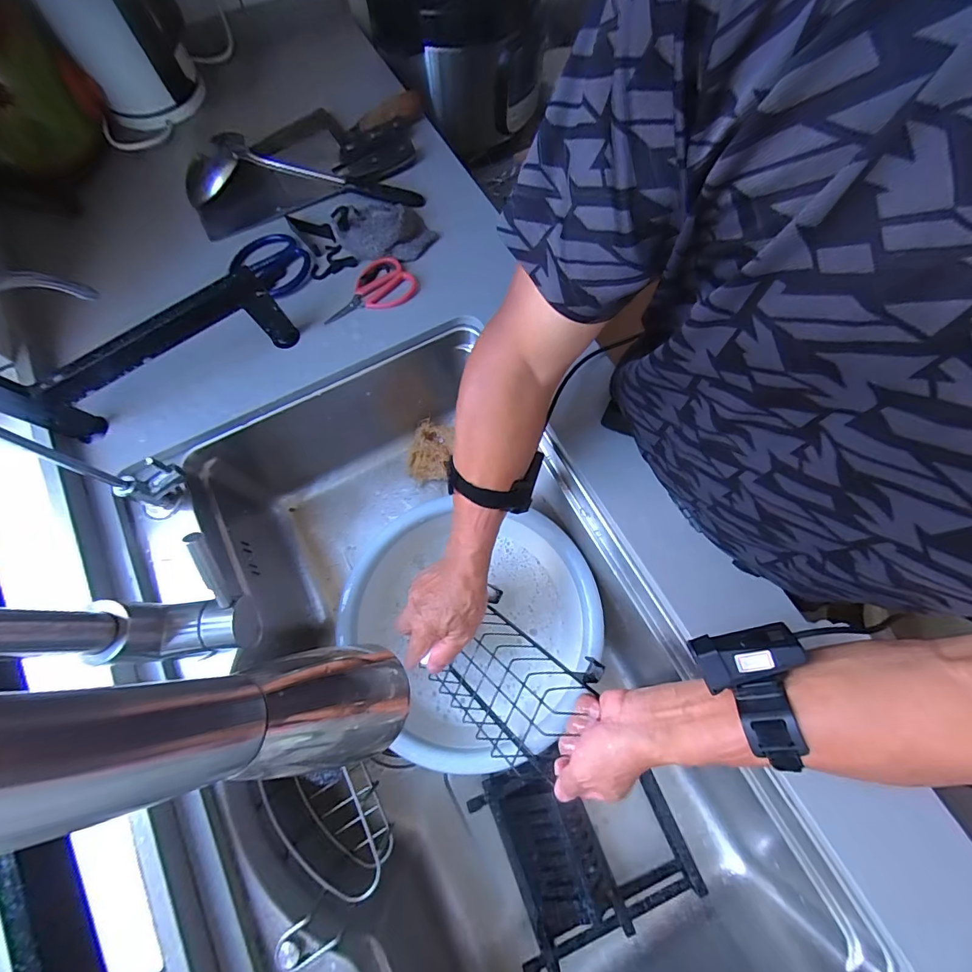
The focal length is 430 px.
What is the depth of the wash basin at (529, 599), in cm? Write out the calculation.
Opposite edges: (447, 497), (449, 776)
Actual size across the line of sight: about 36.7 cm
Size in the image = sqrt((449 - 447)^2 + (776 - 497)^2) = 279 px
Depth = focal length * actual size / size in the image = 430 * 36.7 / 279 = 56.6 cm
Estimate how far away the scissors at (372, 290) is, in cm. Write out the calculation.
Opposite edges: (331, 315), (416, 293)
Actual size across the line of sight: about 11.3 cm
Size in the image = sqrt((416 - 331)^2 + (315 - 293)^2) = 88 px
Depth = focal length * actual size / size in the image = 430 * 11.3 / 88 = 55.2 cm
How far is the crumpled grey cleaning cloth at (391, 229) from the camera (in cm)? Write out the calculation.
Opposite edges: (333, 233), (439, 234)
Actual size across the line of sight: about 14.0 cm
Size in the image = sqrt((439 - 333)^2 + (234 - 233)^2) = 106 px
Depth = focal length * actual size / size in the image = 430 * 14.0 / 106 = 56.8 cm
